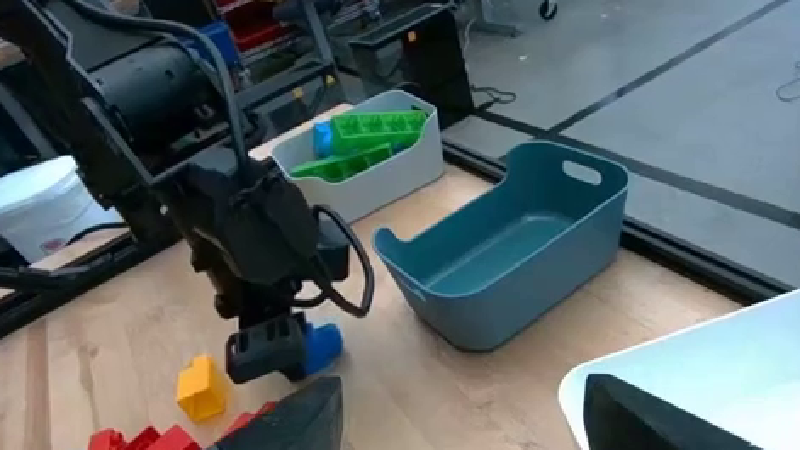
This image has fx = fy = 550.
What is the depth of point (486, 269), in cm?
52.7
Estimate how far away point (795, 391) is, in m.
0.345
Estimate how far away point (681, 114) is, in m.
2.381
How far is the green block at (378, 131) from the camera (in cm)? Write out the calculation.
True size: about 10.7 cm
Edge pixels: (334, 134), (422, 130)
Size in pixels = sqrt((422 - 334)^2 + (134 - 130)^2) = 88 px
Depth = focal length * true size / size in pixels = 550 * 10.7 / 88 = 66.9 cm
